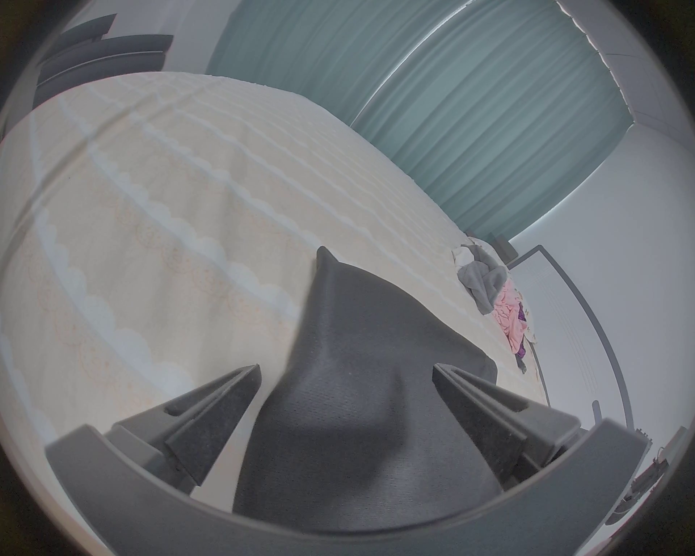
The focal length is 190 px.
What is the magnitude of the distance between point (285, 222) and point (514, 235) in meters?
2.122

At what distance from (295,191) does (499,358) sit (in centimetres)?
53.5

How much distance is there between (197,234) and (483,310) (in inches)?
22.09

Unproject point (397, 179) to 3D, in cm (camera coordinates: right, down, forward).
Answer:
(20.1, -39.6, 68.7)

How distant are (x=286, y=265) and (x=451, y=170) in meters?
1.633

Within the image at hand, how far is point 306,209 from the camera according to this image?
204 millimetres

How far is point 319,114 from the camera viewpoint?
67.4 centimetres

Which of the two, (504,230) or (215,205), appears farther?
(504,230)

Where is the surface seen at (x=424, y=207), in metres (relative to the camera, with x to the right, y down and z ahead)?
(0.312, -0.284, 0.696)

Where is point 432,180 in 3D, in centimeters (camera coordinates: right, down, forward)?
(68.8, -79.4, 134.1)

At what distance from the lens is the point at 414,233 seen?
39.6cm

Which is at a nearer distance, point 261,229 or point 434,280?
point 261,229

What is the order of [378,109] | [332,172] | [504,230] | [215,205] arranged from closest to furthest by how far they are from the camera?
1. [215,205]
2. [332,172]
3. [378,109]
4. [504,230]

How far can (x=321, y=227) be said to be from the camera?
20.2 centimetres

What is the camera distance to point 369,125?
45.89 inches

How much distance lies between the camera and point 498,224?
4.626 feet

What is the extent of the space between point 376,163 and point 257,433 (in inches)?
30.59

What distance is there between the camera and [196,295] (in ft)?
0.304

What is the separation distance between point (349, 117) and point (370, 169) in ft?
3.623

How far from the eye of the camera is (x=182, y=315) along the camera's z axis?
0.270ft

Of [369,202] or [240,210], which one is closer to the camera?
[240,210]

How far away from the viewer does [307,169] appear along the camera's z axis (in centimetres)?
26.2

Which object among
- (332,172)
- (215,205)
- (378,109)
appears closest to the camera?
(215,205)
